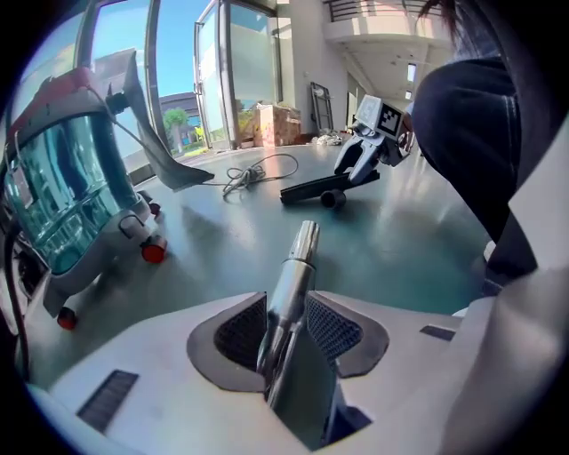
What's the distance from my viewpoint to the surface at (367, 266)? The distance between the lens and the surface at (367, 266) is 175 millimetres.
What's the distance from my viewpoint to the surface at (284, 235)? The distance between the lens and the surface at (284, 235) is 239 millimetres.
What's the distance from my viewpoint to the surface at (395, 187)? The distance between the lens and the surface at (395, 187) is 398 millimetres.
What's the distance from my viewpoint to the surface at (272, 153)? The distance between the lens and the surface at (272, 153) is 1063 millimetres.
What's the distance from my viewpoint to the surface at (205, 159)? The distance between the lens and the surface at (205, 159) is 1271 millimetres.
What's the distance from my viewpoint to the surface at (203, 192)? The distance between the lens and the surface at (203, 192) is 456 millimetres.
